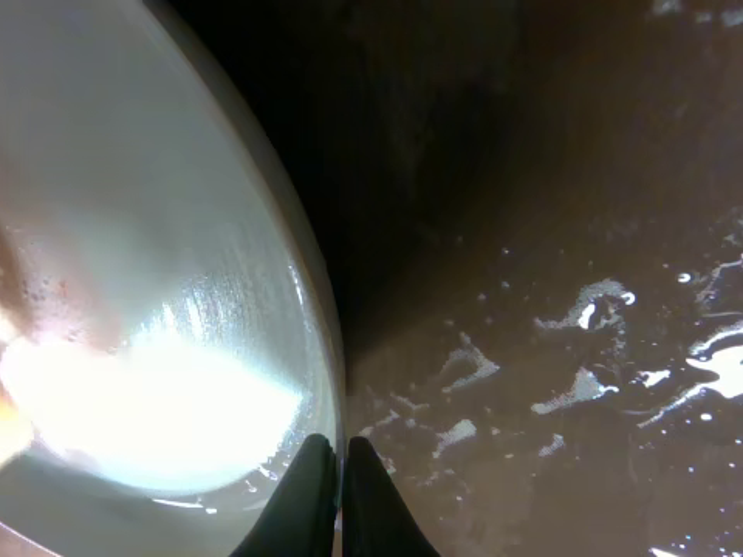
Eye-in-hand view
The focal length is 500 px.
<question>Operator question: how far should I jog the arm left/right and up/down to center on the tray at (619,311)? Measure in cm.</question>
<answer>4.4 cm right, then 3.4 cm up</answer>
<question>Depth to the tray at (619,311), please. Measure in cm.</question>
<answer>7.7 cm</answer>
